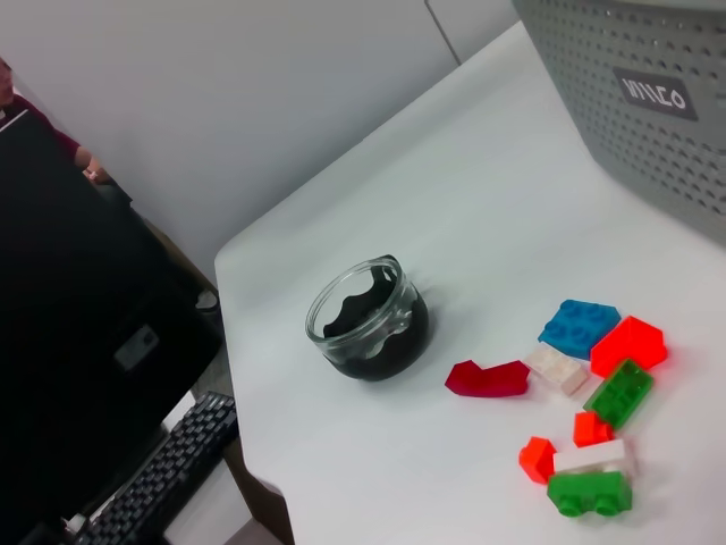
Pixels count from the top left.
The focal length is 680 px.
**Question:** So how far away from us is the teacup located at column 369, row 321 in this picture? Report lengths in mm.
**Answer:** 418 mm.

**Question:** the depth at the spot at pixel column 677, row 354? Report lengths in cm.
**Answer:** 33.8 cm.

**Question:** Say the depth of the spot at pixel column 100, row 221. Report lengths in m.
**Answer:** 0.715 m.

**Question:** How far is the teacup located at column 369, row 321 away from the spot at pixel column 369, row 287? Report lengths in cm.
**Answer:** 5.5 cm.

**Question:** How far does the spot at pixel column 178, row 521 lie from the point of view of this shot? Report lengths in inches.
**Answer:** 32.6 in.

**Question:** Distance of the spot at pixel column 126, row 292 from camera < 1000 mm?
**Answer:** Yep.

